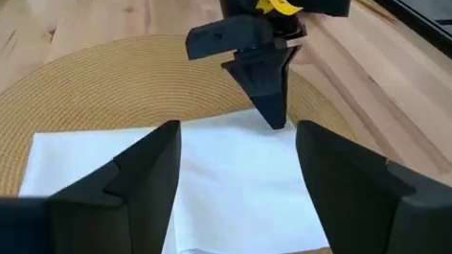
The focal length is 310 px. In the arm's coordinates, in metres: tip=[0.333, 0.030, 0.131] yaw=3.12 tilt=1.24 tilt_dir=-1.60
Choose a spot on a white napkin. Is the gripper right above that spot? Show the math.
White napkin: at (243, 211)
Spot straight below the gripper: below the picture
Error right in the picture ≈ 0.016 m
Error up in the picture ≈ 0.050 m
Picture right, in the arm's axes = (cos(yaw), sin(yaw)) = (cos(3.12), sin(3.12)) = (-1.000, 0.022)
Picture up, in the arm's axes = (-sin(yaw), cos(yaw)) = (-0.022, -1.000)
Move = error right · picture right + error up · picture up = 0.016 · (-1.000, 0.022) + 0.050 · (-0.022, -1.000) = (-0.017, -0.050) m
New position = tip + move = (0.333, 0.030) + (-0.017, -0.050) = (0.316, -0.020) m
Length of the move = √((-0.017)² + (-0.050)²) = 0.053 m
Lined up (within 0.02 m)? 0.053 ≥ 0.02, so no
